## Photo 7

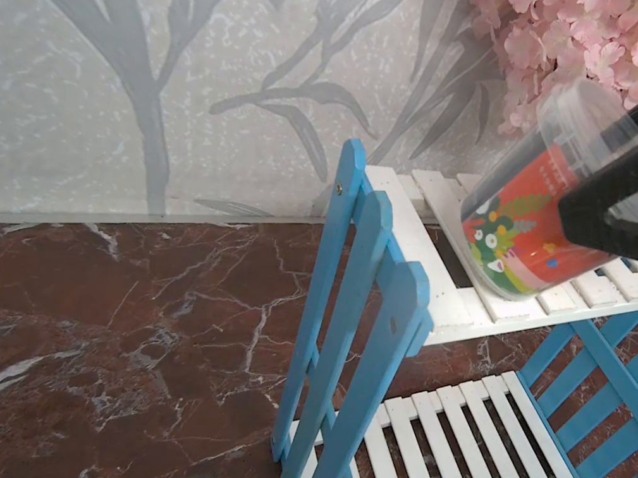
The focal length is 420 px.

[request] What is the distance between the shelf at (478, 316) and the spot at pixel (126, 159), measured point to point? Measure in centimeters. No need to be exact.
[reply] 49 centimeters
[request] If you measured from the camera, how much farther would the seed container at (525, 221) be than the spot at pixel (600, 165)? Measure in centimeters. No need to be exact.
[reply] 2 centimeters
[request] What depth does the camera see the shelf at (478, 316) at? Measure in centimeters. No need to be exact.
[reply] 17 centimeters
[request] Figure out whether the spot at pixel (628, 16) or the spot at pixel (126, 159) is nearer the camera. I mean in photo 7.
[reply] the spot at pixel (628, 16)
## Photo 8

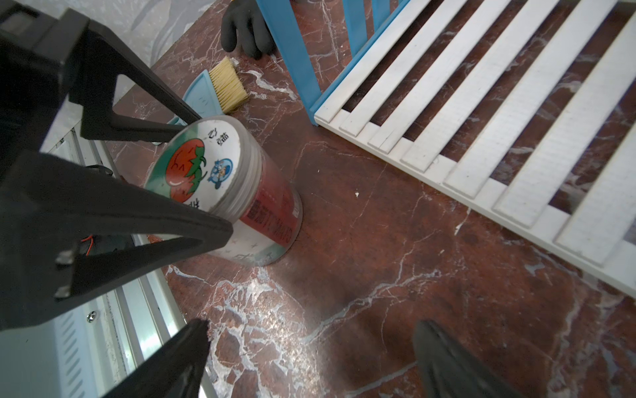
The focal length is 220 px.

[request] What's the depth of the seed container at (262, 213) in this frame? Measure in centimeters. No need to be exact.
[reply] 15 centimeters
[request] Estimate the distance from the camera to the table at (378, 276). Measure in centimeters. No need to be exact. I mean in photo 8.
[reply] 16 centimeters
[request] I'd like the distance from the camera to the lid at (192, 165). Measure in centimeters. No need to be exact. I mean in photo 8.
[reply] 14 centimeters
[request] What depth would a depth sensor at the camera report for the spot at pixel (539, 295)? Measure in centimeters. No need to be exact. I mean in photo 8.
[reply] 13 centimeters
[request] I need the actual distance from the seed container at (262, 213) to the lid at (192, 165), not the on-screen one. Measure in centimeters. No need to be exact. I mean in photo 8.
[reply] 5 centimeters
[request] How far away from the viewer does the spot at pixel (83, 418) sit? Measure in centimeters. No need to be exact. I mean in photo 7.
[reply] 40 centimeters
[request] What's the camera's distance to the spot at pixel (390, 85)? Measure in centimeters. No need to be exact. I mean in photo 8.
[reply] 20 centimeters
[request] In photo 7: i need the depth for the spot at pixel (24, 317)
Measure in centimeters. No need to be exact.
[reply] 46 centimeters
